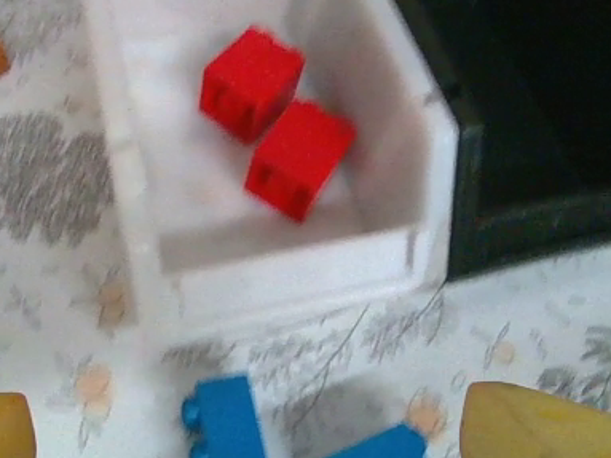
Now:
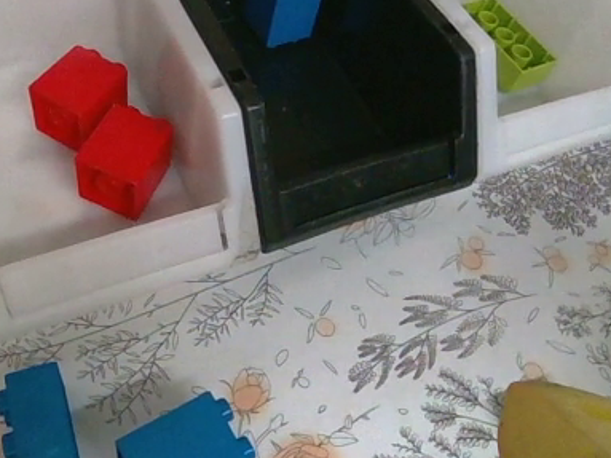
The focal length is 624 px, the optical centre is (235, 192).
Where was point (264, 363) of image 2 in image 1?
[440, 385]
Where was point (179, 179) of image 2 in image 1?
[345, 181]
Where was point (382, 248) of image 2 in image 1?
[563, 271]
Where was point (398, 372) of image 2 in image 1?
hidden
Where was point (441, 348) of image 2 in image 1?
out of view
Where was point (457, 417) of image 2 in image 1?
out of view
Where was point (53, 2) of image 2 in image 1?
out of view
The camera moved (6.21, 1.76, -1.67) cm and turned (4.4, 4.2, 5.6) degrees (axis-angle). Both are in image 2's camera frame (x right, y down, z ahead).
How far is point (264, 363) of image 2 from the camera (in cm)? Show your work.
Same point in image 1: (440, 385)
Lens distortion: small
Corrected for the turn = (440, 385) rotated by (-4.4, -4.2, -5.6) degrees = (415, 415)
Parallax in x = 415 - 264 = 151 px
Pixels from centre = 415 - 235 = 180 px
Depth = (focal length × move right - pixels from centre × move ahead) / parallax = (624 × 6.21 - 180 × (-1.67)) / 151 = (3875.04 - (-300.6)) / 151 = 4175.64 / 151 = 27.7 cm
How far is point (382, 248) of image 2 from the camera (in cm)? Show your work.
Same point in image 1: (563, 271)
Lens distortion: small
Corrected for the turn = (563, 271) rotated by (-4.4, -4.2, -5.6) degrees = (518, 287)
Parallax in x = 518 - 382 = 136 px
Pixels from centre = 518 - 235 = 283 px
Depth = (focal length × move right - pixels from centre × move ahead) / parallax = (624 × 6.21 - 283 × (-1.67)) / 136 = (3875.04 - (-472.61)) / 136 = 4347.65 / 136 = 32.0 cm
